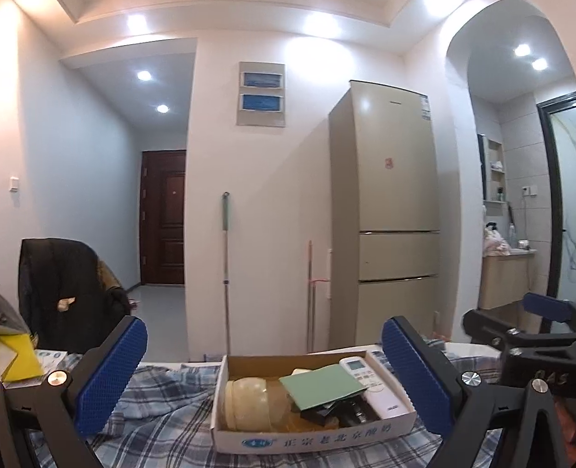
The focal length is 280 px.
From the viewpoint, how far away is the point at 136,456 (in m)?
0.200

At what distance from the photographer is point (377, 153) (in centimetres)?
137.2

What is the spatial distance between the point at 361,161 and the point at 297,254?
73.1 centimetres

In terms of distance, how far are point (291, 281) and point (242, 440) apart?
1565 mm

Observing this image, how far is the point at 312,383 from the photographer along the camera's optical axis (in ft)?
1.075

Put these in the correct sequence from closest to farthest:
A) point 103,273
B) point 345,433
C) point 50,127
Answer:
point 345,433, point 103,273, point 50,127

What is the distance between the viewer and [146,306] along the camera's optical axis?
298.6 centimetres

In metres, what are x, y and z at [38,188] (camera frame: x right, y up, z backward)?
(-1.890, 0.354, -1.516)

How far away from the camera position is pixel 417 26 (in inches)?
59.90

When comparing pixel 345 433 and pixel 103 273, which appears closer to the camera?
pixel 345 433

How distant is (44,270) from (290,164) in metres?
1.581

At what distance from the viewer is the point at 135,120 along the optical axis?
3.337 m

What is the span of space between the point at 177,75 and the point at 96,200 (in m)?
1.607

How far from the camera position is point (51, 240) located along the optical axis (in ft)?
3.569

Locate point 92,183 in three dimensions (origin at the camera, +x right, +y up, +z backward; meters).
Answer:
(-2.081, 0.553, -2.477)

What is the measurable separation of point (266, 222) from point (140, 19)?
176.0 cm

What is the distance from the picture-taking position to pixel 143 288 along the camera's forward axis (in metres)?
3.824

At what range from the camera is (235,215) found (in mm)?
1740

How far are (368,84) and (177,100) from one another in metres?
2.456

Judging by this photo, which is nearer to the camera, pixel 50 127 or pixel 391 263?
pixel 391 263

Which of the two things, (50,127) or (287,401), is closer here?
(287,401)

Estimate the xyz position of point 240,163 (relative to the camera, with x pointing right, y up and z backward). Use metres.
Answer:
(-0.297, 0.445, -1.743)

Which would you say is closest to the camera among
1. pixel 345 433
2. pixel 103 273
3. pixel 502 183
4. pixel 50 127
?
pixel 345 433
